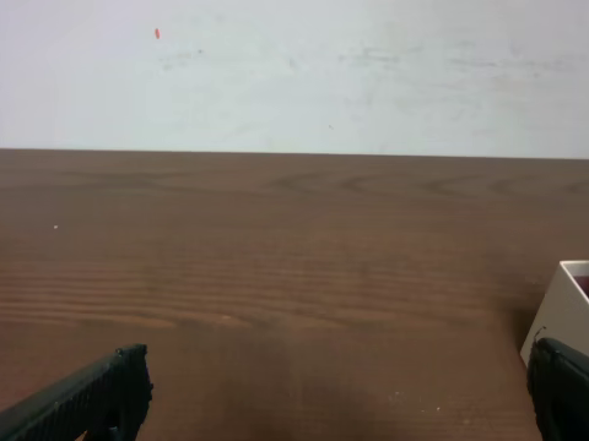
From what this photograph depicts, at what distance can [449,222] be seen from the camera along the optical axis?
1.471ft

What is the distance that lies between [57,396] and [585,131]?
0.708m

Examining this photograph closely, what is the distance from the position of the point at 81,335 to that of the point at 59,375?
37mm

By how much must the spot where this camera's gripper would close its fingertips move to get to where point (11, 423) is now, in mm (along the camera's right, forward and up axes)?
(-51, -31, 3)

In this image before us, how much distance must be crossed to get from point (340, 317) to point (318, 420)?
3.62 inches

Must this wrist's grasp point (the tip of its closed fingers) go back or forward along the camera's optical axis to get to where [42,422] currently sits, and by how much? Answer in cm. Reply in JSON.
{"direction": "back", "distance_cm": 2.8}

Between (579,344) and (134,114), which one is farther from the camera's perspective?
(134,114)

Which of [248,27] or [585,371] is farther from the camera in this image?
[248,27]

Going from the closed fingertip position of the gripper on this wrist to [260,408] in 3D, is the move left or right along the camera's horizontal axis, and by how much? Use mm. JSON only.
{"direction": "left", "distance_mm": 30}

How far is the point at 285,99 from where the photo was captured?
571mm

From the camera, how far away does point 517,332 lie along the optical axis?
0.309 metres

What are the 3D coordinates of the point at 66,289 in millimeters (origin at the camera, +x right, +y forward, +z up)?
(-200, 371, -61)

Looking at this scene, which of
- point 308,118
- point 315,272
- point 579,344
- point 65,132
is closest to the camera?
point 579,344

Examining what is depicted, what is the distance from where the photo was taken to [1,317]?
344 millimetres

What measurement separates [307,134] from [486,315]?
0.372 metres

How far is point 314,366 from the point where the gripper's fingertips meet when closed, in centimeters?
20.9

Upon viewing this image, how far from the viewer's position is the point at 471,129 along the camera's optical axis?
0.573 metres

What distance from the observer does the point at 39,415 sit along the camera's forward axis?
0.066 meters

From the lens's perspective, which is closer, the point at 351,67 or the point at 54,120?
the point at 351,67

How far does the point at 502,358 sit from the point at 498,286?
8.7 cm

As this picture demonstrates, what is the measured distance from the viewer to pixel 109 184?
1.778ft

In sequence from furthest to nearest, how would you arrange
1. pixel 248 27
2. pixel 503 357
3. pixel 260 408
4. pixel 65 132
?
1. pixel 65 132
2. pixel 248 27
3. pixel 503 357
4. pixel 260 408

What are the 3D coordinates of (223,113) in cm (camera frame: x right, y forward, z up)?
(-10.0, 58.8, 15.5)

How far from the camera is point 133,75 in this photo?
0.569m

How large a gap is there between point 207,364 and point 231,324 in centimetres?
4.1

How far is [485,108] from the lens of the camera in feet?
1.824

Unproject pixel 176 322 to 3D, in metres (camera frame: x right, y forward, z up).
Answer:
(-0.095, 0.333, -0.083)
